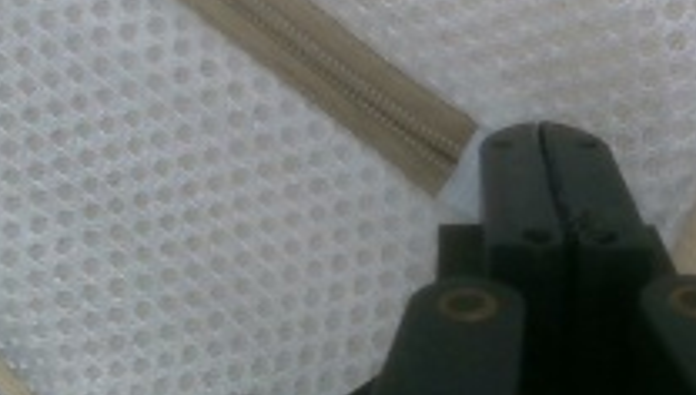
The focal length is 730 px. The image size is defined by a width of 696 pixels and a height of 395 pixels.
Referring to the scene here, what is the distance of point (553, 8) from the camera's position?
0.339ft

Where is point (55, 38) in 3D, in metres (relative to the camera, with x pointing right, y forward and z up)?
(-0.048, 0.128, 0.027)

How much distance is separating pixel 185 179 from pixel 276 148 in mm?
16

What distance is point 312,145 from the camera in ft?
0.385

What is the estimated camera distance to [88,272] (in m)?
0.130

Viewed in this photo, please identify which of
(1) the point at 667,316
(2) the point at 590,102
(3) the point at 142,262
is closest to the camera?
(1) the point at 667,316

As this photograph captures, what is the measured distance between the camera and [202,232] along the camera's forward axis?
124 millimetres

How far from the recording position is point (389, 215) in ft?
0.330

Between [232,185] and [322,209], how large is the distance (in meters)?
0.017

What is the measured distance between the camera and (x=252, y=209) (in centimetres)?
12.1

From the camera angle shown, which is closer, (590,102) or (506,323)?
(506,323)

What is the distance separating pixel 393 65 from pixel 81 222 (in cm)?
5.8

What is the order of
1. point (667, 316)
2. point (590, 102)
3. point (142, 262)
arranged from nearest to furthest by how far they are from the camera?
point (667, 316)
point (590, 102)
point (142, 262)

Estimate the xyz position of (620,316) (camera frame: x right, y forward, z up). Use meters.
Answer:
(0.026, 0.067, -0.011)

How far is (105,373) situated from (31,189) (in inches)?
1.30

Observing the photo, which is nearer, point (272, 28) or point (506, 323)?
point (506, 323)

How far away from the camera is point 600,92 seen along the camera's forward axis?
10.1 cm

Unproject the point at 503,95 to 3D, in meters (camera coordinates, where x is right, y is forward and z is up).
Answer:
(0.023, 0.104, 0.015)

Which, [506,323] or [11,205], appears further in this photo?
[11,205]

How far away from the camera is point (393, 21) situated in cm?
11.2

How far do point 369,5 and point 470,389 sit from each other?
0.241 feet

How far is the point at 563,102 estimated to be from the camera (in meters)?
0.100

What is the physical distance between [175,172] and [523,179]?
0.065m
